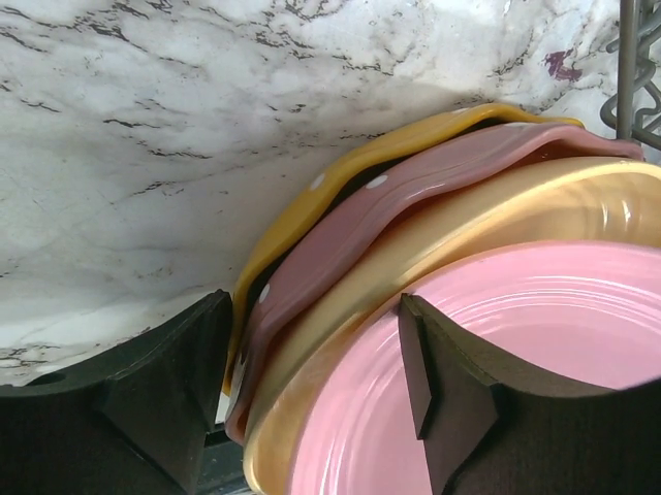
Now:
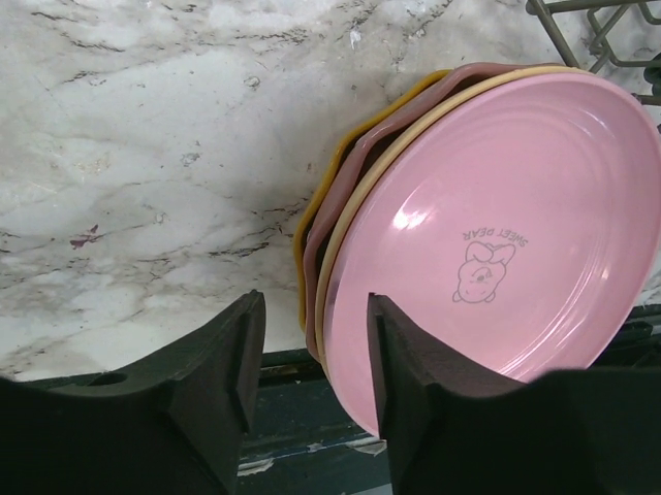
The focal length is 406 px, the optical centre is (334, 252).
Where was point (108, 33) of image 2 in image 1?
[196, 139]
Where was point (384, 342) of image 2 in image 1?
on the gripper
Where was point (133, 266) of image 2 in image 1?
hidden
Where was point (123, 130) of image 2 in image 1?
[194, 238]
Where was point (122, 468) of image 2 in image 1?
on the gripper
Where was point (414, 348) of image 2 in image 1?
on the gripper
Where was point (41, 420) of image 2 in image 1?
on the gripper
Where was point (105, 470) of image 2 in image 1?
on the gripper
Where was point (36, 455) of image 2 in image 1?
on the gripper
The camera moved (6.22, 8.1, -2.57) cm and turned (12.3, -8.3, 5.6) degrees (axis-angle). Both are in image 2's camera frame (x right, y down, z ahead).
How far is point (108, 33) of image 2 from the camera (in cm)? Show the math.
Same point in image 1: (196, 139)
Lens distortion: small
Without the rotation = (196, 139) rotated by (-12.3, 8.3, -5.6) degrees = (257, 242)
Shift in y = 242 − 33 = 209 px
Pixels from centre = 242 − 252 = -10 px
Depth = (focal length × move down − pixels from centre × move ahead) / shift = (406 × 8.1 − (-10) × (-2.57)) / 209 = (3288.6 − 25.7) / 209 = 3262.9 / 209 = 15.6 cm
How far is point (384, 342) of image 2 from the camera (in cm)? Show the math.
Same point in image 1: it moves with the camera, so can't triangulate
Depth ≈ 11.2 cm
